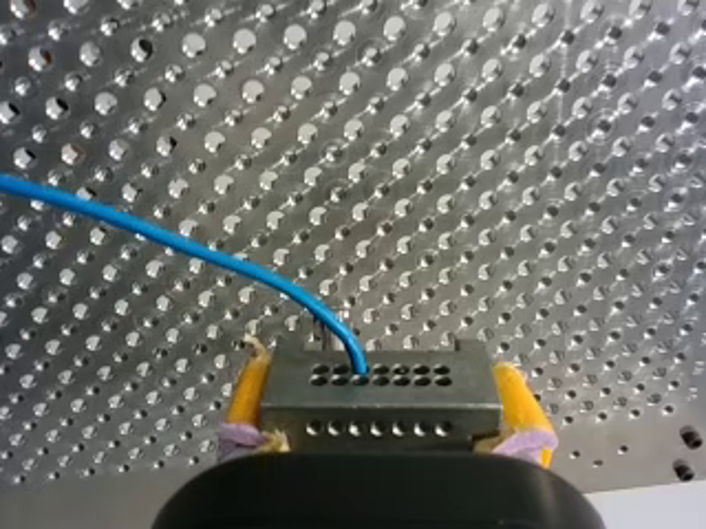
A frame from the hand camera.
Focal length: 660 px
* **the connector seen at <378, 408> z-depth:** 13 cm.
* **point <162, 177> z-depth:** 30 cm.
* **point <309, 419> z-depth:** 13 cm.
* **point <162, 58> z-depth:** 27 cm.
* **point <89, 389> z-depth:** 36 cm.
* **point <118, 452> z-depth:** 38 cm.
